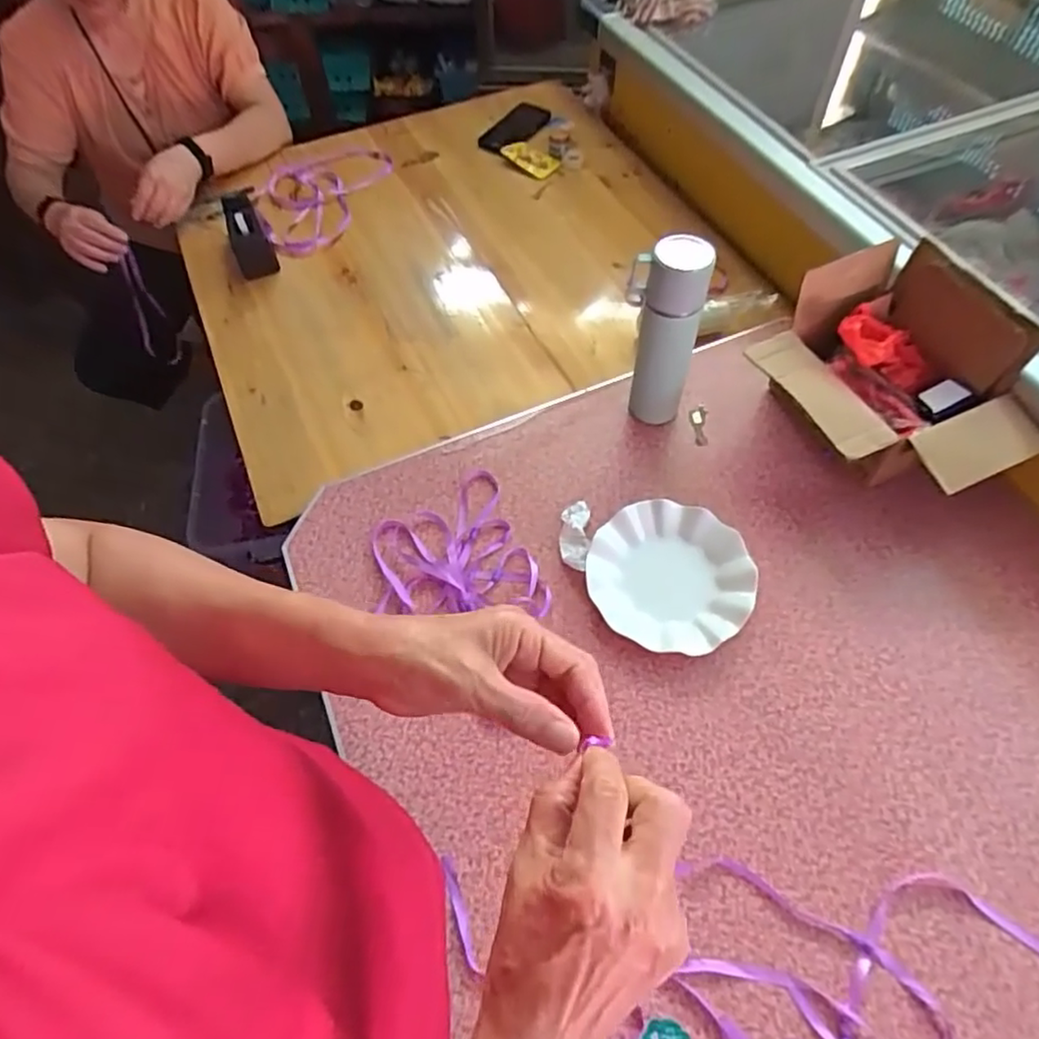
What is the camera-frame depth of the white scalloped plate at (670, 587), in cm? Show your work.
Opposite edges: (584, 578), (758, 578)
Actual span parallel to the image plane ≈ 19.6 cm
Span in pixels = 758 - 584 = 174 px
Focal length ≈ 640 px
Distance from the camera = focal length · actual span / span in pixels = 640 · 19.6 / 174 = 72.1 cm
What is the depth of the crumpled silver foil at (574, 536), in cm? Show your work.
Opposite edges: (579, 500), (577, 571)
Actual span parallel to the image plane ≈ 8.5 cm
Span in pixels = √((579 - 577)² + (571 - 500)²) = 71 px
Distance from the camera = focal length · actual span / span in pixels = 640 · 8.5 / 71 = 76.6 cm
